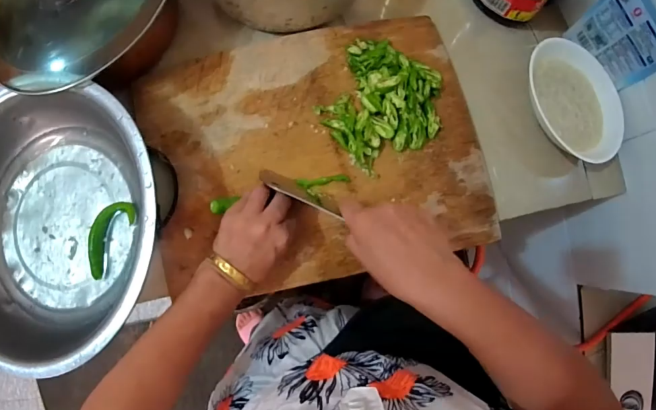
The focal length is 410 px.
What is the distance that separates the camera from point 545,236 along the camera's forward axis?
0.770 metres

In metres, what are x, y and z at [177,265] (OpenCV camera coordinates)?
(-0.168, 0.067, 0.437)

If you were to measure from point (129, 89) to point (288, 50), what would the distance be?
0.201 metres

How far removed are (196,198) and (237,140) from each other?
8.0 centimetres

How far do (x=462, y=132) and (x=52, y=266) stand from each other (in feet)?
1.748

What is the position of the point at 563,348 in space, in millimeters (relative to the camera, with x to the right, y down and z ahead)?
(191, 100, 272)

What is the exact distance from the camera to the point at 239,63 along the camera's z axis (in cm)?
47.1

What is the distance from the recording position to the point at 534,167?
1.646ft

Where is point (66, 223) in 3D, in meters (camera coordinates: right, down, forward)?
(-0.323, 0.015, 0.441)

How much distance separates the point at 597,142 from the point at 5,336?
82.3 centimetres

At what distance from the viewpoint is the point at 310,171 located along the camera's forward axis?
46.0 centimetres

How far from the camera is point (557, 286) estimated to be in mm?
731

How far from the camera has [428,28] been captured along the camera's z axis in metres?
0.496

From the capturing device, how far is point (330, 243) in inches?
17.86

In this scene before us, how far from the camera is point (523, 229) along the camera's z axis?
0.845 metres

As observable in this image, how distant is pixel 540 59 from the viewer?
488mm
